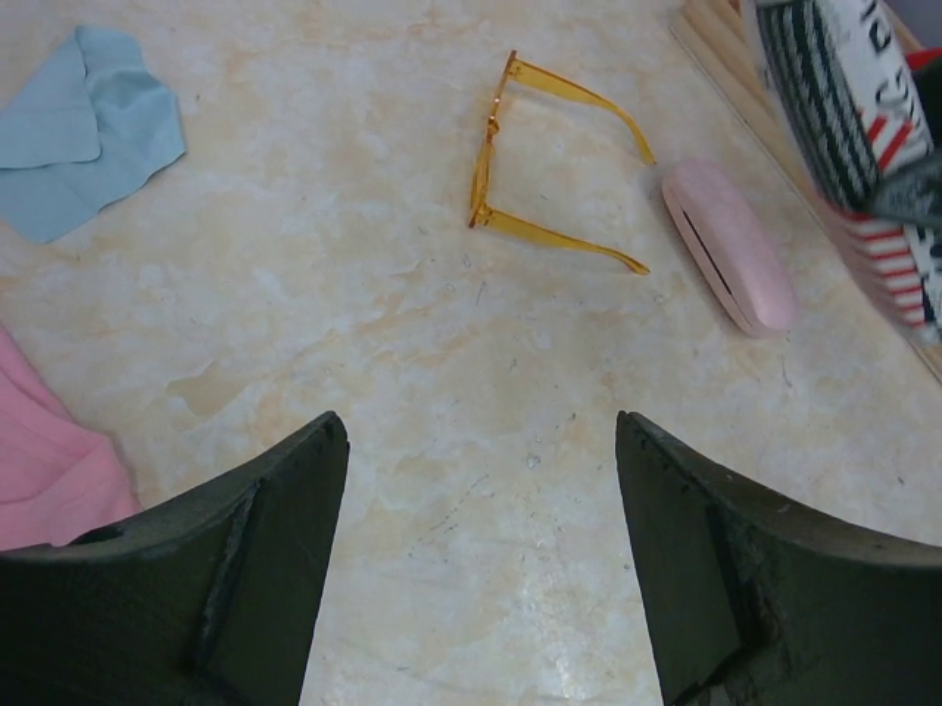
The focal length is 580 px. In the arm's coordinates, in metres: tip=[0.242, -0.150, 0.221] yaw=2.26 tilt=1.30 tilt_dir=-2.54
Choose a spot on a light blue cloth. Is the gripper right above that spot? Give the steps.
Light blue cloth: pixel (90, 128)
Where the gripper would land: (382, 526)
Offset right in the picture ≈ -0.201 m
Offset up in the picture ≈ 0.229 m
Picture right, in the arm's axes = (cos(yaw), sin(yaw)) = (cos(2.26), sin(2.26)) = (-0.636, 0.772)
Picture up, in the arm's axes = (-sin(yaw), cos(yaw)) = (-0.772, -0.636)
Move = offset right × picture right + offset up × picture up = -0.201 × (-0.636, 0.772) + 0.229 × (-0.772, -0.636) = (-0.049, -0.301) m
Target = tip + move = (0.242, -0.150) + (-0.049, -0.301) = (0.193, -0.451) m
Distance to move = √((-0.049)² + (-0.301)²) = 0.305 m
Lined up (within 0.02 m)? 0.305 ≥ 0.02, so no
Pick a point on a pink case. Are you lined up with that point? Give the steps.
Pink case: pixel (727, 241)
Where the gripper would land: (382, 526)
Offset right in the picture ≈ 0.242 m
Offset up in the picture ≈ 0.214 m
Picture right, in the arm's axes = (cos(yaw), sin(yaw)) = (cos(2.26), sin(2.26)) = (-0.636, 0.772)
Picture up, in the arm's axes = (-sin(yaw), cos(yaw)) = (-0.772, -0.636)
Move = offset right × picture right + offset up × picture up = 0.242 × (-0.636, 0.772) + 0.214 × (-0.772, -0.636) = (-0.319, 0.051) m
Target = tip + move = (0.242, -0.150) + (-0.319, 0.051) = (-0.077, -0.099) m
Distance to move = √((-0.319)² + 0.051²) = 0.323 m
Lined up (within 0.02 m)? 0.323 ≥ 0.02, so no
